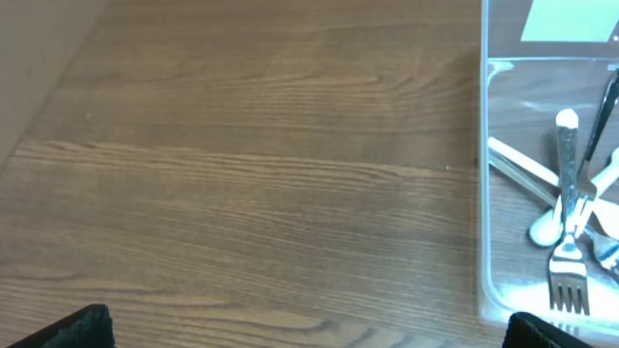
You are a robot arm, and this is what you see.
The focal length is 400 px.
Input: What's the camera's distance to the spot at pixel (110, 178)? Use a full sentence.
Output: Seen from the camera, the spot at pixel (110, 178) lies at a depth of 0.478 metres.
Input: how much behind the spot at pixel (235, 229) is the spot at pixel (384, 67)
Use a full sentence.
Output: Taking the spot at pixel (235, 229) as the reference, the spot at pixel (384, 67) is farther away by 0.073 metres.
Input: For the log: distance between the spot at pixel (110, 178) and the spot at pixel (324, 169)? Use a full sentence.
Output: The distance from the spot at pixel (110, 178) to the spot at pixel (324, 169) is 0.259 metres.
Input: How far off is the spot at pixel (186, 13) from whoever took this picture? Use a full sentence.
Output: The depth of the spot at pixel (186, 13) is 0.622 metres.
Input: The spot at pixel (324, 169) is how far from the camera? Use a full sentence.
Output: The distance between the lens and the spot at pixel (324, 169) is 0.425 metres.
